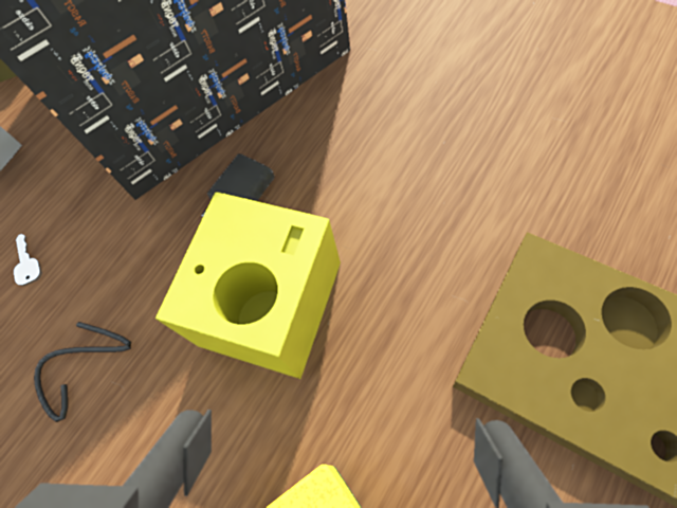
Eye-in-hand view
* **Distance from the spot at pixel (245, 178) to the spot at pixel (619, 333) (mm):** 280 millimetres
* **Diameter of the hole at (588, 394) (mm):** 19 millimetres
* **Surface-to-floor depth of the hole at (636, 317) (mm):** 18 millimetres
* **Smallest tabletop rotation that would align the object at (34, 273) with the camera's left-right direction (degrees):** 65 degrees
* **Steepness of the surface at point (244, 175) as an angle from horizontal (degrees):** 0 degrees
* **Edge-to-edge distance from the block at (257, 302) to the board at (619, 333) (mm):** 95 millimetres
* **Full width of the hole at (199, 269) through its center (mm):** 7 millimetres
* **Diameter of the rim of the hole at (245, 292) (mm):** 38 millimetres
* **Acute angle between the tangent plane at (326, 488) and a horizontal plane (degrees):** 0 degrees
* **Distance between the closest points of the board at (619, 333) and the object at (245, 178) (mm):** 188 millimetres
